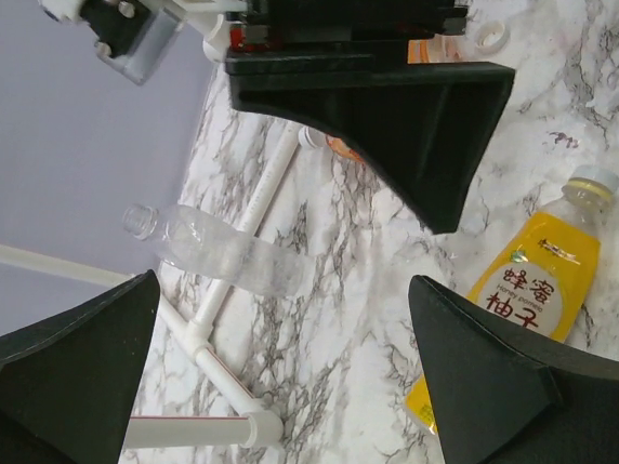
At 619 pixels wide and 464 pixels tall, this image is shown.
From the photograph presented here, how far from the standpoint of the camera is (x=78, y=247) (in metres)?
0.662

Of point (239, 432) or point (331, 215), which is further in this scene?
point (331, 215)

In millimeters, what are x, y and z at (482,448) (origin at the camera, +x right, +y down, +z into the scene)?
(37, 47, 92)

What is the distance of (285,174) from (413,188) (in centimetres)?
41.2

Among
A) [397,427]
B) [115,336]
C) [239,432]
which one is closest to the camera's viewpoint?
[115,336]

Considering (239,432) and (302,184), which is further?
(302,184)

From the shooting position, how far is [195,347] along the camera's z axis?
0.552 meters

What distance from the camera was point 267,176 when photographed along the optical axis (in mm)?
563

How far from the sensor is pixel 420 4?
0.159 metres

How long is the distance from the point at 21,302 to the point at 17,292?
1.5 cm

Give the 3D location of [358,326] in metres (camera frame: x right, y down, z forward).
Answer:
(0.050, 0.095, 0.432)

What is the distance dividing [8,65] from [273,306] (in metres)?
0.517

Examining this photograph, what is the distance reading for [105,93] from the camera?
0.698 metres

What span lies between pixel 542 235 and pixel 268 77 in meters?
0.253

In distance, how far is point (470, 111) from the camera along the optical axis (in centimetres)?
16.6

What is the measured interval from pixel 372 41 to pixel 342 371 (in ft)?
1.123

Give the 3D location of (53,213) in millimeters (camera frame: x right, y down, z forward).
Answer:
(-391, -28, 636)

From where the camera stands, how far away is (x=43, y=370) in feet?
0.273

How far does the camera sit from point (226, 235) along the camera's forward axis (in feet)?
1.393

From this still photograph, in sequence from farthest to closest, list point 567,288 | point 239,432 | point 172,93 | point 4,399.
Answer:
point 172,93 → point 239,432 → point 567,288 → point 4,399

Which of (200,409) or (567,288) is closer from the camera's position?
(567,288)

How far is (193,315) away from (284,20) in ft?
1.795

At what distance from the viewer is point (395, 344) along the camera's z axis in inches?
15.70
